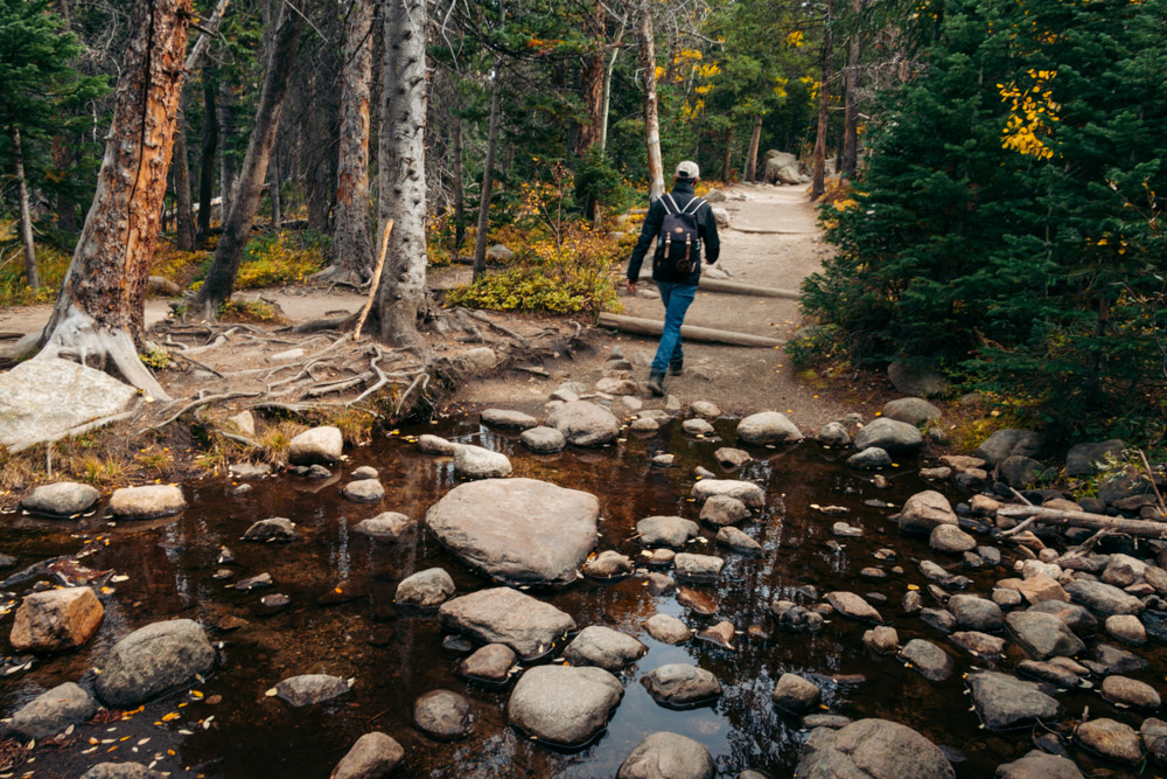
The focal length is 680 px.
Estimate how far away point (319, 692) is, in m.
3.539
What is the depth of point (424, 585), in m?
4.465
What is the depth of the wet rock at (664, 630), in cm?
424.2
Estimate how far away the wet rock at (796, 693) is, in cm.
363.5
